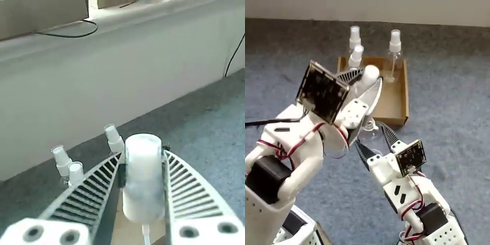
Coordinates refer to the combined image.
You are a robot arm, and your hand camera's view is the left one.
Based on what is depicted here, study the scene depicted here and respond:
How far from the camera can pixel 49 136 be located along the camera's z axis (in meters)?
0.51

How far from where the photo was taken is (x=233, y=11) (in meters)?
0.60

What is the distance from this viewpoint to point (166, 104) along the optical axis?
25.12 inches

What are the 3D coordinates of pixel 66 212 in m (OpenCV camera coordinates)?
(-0.021, 0.034, 0.090)

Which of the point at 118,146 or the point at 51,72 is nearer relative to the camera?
the point at 118,146

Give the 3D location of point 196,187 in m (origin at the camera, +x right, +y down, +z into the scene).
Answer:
(0.032, 0.028, 0.098)

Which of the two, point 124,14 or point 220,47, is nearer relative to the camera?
point 124,14

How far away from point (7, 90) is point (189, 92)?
46.5 centimetres

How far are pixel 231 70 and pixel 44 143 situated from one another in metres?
0.58

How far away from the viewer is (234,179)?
402 mm

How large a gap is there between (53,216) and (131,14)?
0.43 m

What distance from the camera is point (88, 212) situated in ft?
0.30

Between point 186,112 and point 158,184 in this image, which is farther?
point 186,112

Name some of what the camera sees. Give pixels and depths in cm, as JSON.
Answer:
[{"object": "pale wall", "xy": [127, 76], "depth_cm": 53.7}]

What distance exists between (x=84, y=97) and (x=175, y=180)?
42.4 centimetres

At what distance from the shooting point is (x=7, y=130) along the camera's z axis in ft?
1.50

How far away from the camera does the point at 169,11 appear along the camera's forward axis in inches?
18.92

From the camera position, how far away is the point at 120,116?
578mm
